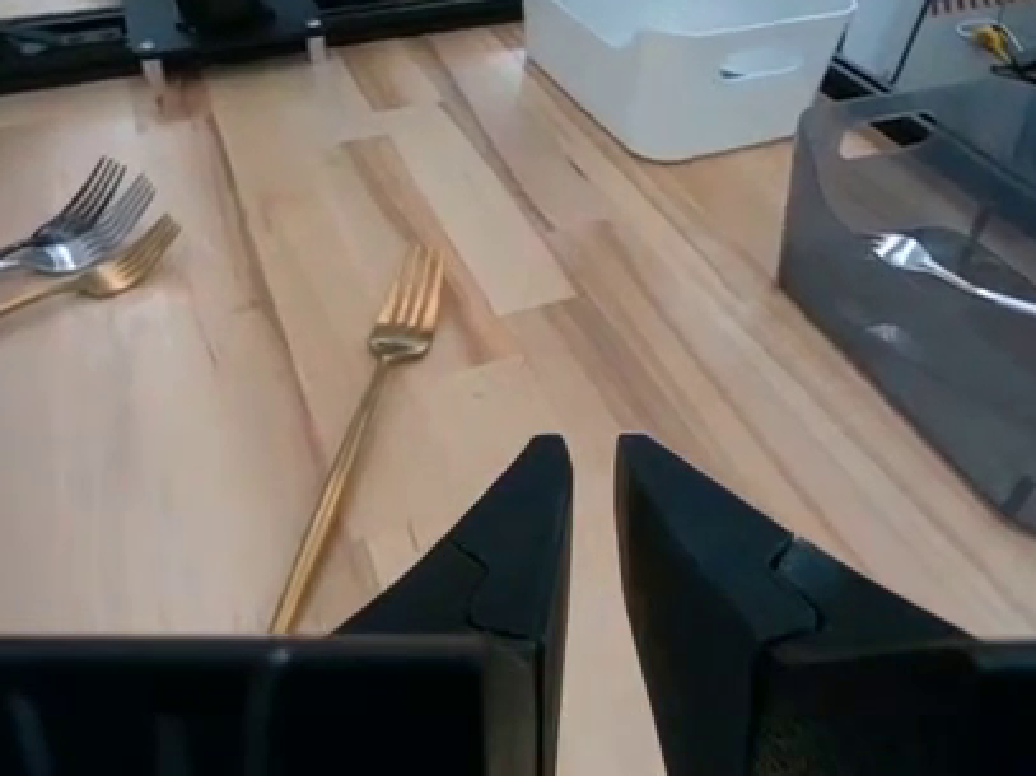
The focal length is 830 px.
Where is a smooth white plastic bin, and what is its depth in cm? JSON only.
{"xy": [691, 64], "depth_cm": 43.9}
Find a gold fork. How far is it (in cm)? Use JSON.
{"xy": [408, 319], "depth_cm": 37.1}
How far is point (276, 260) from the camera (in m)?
0.404
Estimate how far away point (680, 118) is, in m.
0.462
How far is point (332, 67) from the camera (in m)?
0.561
